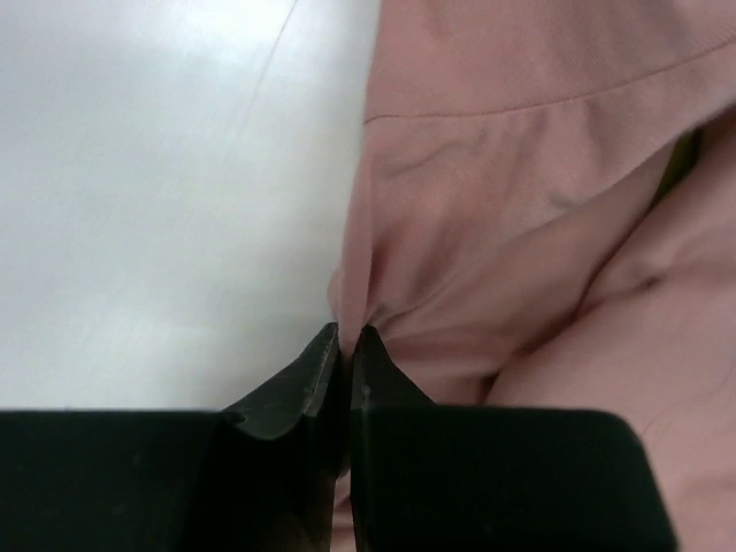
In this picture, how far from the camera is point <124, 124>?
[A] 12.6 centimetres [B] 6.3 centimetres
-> A
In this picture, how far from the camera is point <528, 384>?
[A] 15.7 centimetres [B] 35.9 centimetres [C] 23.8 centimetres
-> A
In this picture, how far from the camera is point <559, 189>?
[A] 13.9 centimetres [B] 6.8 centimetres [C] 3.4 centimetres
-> A
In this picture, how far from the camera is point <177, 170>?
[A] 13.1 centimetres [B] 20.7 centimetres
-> A
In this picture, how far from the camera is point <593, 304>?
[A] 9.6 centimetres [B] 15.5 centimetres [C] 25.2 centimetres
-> B
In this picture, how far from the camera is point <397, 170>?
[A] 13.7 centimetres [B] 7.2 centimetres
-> A
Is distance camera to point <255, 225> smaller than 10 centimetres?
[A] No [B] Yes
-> A
